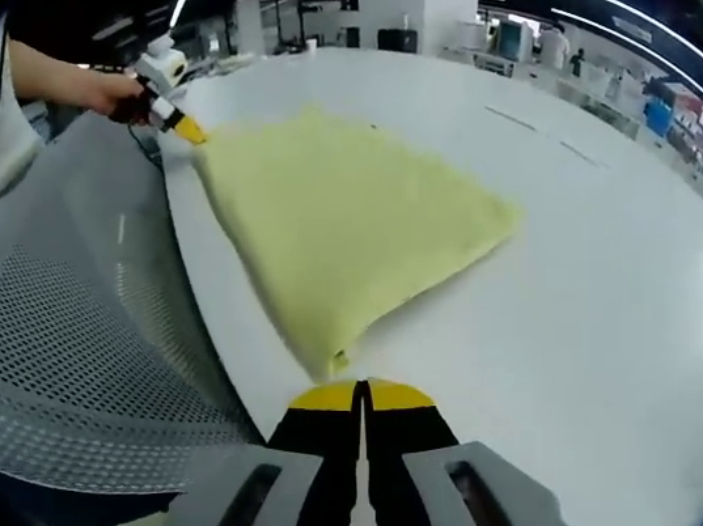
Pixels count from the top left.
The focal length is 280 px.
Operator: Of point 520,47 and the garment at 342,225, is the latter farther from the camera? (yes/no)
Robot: No.
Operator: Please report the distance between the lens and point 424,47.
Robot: Roughly 2168 millimeters from the viewpoint.
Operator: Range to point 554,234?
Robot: Somewhere near 208 millimeters.
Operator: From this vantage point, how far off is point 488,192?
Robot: Close to 236 millimeters.
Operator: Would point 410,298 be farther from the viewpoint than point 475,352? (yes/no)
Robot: Yes.
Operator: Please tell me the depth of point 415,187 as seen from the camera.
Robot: 252 millimeters or so.
